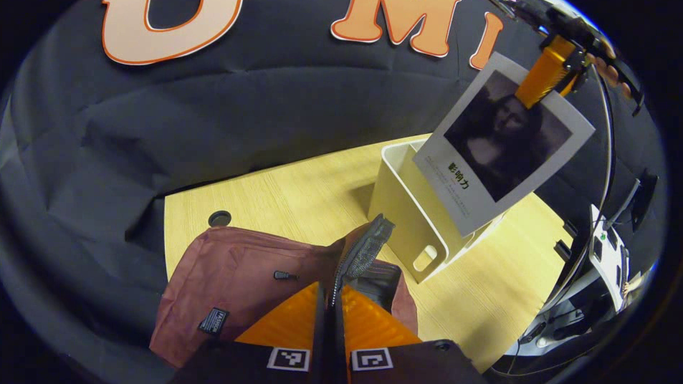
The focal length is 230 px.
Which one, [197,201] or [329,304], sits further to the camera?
[197,201]

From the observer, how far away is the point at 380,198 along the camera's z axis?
478mm

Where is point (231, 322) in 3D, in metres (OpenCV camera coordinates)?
(-0.144, 0.200, 0.234)

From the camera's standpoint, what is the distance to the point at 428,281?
42.4 cm

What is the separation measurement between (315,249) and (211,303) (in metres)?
0.193

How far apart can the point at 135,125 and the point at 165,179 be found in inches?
7.55

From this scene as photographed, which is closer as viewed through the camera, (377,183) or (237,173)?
(377,183)

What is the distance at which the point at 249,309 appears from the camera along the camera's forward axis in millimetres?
259

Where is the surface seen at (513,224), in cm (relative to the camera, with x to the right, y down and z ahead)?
(54.5, 11.2, 56.6)

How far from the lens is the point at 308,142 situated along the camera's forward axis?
23.77 inches

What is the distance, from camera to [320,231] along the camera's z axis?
50.2 centimetres

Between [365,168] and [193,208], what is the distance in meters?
0.507

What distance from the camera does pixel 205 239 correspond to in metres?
0.315

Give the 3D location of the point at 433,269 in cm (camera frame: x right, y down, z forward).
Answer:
(17.0, 15.7, 37.4)

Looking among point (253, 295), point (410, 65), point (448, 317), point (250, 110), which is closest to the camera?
point (253, 295)

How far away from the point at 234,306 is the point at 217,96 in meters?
0.428

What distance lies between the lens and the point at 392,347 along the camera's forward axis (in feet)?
0.217

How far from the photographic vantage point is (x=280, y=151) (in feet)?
1.916

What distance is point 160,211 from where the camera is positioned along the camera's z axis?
46.0 cm

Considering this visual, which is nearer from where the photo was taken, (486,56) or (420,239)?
(420,239)

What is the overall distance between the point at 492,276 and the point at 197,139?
780mm

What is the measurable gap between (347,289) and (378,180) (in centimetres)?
36.5

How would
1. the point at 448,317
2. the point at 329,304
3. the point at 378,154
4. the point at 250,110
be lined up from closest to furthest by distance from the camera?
the point at 329,304
the point at 448,317
the point at 250,110
the point at 378,154
